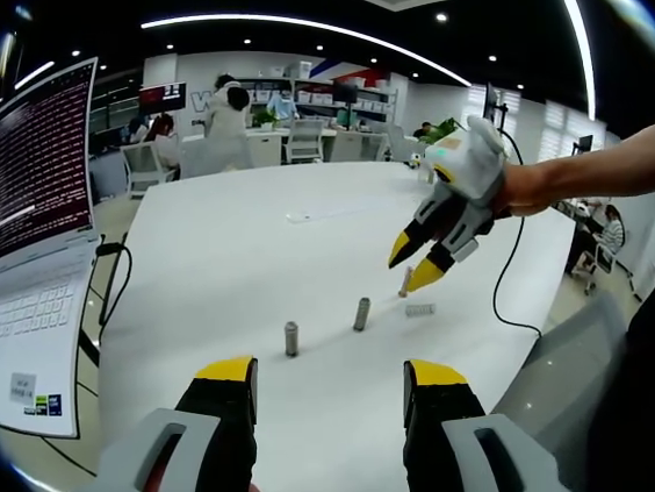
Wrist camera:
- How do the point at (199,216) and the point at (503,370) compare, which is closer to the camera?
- The point at (503,370).
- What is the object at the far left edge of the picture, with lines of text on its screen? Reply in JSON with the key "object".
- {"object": "laptop"}
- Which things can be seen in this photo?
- There are small metal cylinders, a spring-like coil, a table, a laptop, grippers with yellow tips, a person's arm, office chairs, shelves and people in the background.
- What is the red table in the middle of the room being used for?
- The table is white, not red, and it has small metal cylinders standing on it.
